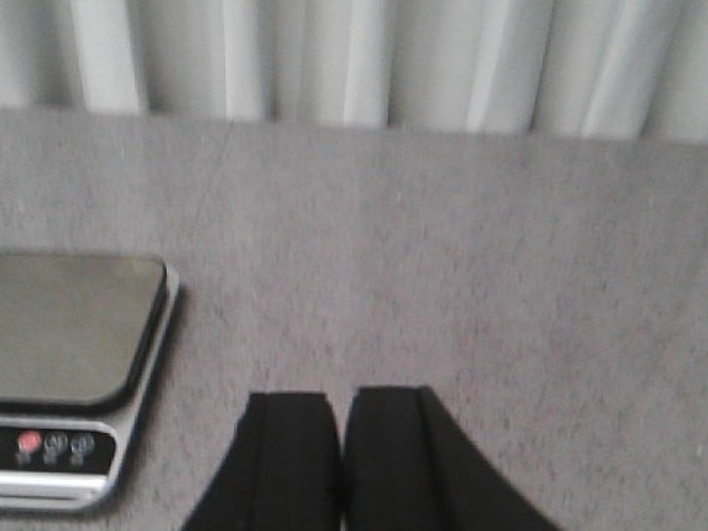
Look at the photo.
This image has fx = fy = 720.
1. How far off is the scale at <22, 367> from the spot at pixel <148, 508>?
Around 11.4 cm, point to point.
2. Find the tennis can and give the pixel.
I don't see any tennis can in this image.
